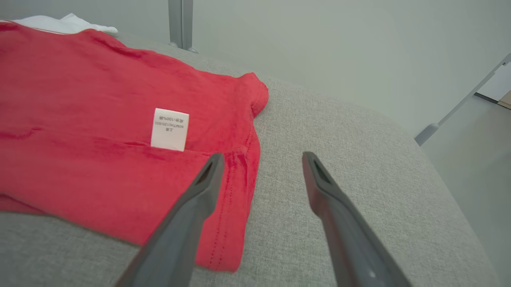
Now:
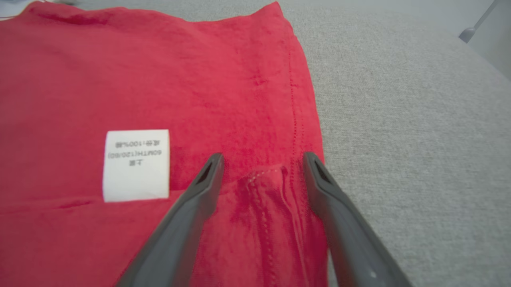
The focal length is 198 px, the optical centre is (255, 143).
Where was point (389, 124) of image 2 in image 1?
hidden
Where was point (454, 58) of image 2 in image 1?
[403, 164]
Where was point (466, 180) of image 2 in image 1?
hidden
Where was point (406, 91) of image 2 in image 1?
[357, 189]
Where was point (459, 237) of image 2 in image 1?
out of view
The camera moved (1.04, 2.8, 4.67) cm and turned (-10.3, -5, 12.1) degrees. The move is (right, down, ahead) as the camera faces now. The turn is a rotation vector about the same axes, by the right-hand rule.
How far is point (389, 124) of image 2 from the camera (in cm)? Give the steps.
Same point in image 1: hidden, so can't triangulate
Estimated depth ~ 13.2 cm
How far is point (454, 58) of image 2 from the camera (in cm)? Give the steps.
Same point in image 1: (403, 164)
Lens distortion: too large to triangulate
Estimated depth ~ 20.1 cm
